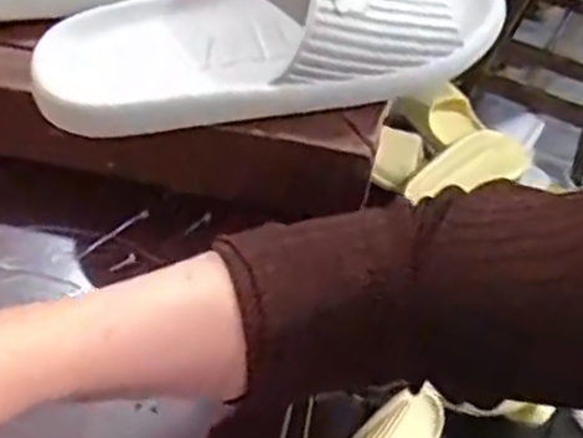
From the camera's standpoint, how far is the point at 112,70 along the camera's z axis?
1.438 feet

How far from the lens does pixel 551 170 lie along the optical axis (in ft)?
5.182

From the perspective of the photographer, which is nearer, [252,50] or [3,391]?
[3,391]

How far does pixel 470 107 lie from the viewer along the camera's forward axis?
1.487m

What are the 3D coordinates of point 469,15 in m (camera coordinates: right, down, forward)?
(0.102, -0.117, 0.484)

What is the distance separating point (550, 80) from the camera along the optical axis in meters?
1.509

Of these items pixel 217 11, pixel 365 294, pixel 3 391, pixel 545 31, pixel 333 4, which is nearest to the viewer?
pixel 3 391

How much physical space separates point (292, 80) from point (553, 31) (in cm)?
160.2

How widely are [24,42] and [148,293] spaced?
235 mm

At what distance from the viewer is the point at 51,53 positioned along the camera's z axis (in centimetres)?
43.3

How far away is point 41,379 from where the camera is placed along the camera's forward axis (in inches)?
11.58

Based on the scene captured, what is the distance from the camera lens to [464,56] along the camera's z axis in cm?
46.8

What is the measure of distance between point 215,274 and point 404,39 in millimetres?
184

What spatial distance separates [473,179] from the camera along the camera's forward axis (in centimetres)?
141.0

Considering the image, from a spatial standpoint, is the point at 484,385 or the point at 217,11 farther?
the point at 217,11

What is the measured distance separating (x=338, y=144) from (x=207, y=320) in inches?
5.99

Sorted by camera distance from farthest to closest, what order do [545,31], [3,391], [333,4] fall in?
[545,31] > [333,4] > [3,391]

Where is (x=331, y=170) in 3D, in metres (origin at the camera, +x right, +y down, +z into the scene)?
(0.022, -0.027, 0.458)

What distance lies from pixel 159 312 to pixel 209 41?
0.203 metres

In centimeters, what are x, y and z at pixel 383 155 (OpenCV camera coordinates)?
(15.4, -10.6, 139.4)

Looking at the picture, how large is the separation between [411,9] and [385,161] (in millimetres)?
952

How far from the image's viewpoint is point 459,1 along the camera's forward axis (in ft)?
1.579

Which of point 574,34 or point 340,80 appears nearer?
point 340,80
